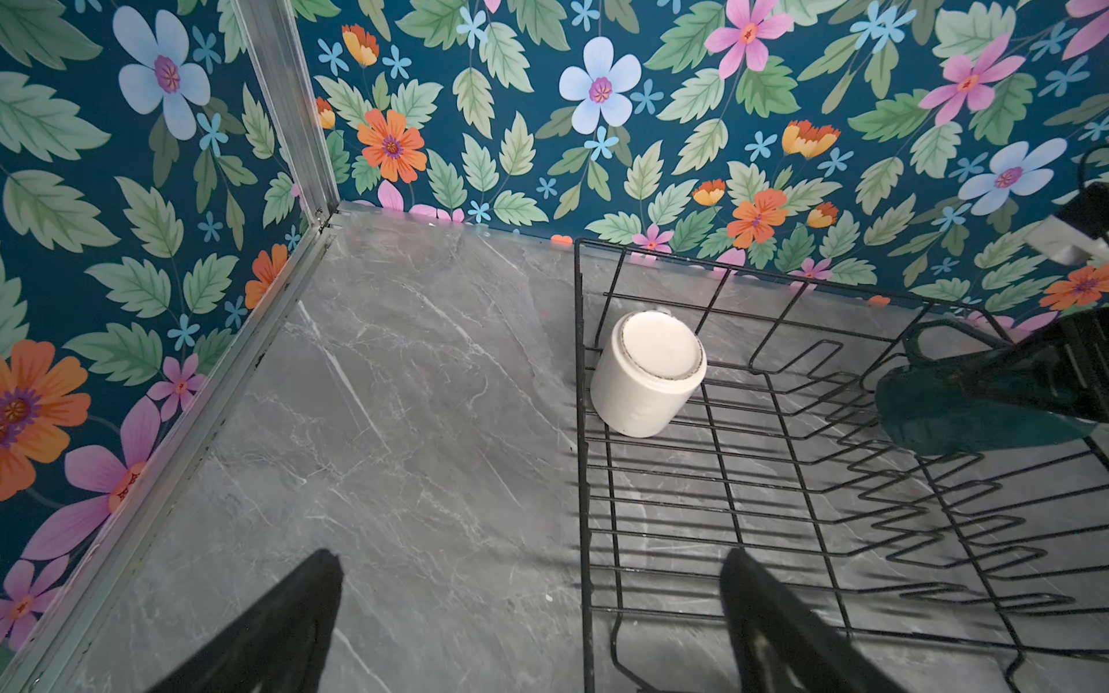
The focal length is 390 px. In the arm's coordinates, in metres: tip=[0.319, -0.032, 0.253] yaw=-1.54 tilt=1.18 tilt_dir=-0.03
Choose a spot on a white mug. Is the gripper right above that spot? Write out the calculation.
White mug: pixel (648, 373)
Going straight down, the gripper lands at: (485, 652)
Gap right in the picture ≈ 0.110 m
Gap up in the picture ≈ 0.162 m
Picture right, in the arm's axes = (cos(yaw), sin(yaw)) = (cos(-1.54), sin(-1.54)) = (0.031, -1.000)
Picture up, in the arm's axes = (-sin(yaw), cos(yaw)) = (1.000, 0.031)
Move = gap right × picture right + gap up × picture up = 0.110 × (0.031, -1.000) + 0.162 × (1.000, 0.031) = (0.165, -0.105) m
Goal = tip + move = (0.319, -0.032) + (0.165, -0.105) = (0.484, -0.137) m
Length of the move = √(0.165² + (-0.105)²) = 0.196 m
Lined up (within 0.02 m)? 0.196 ≥ 0.02, so no
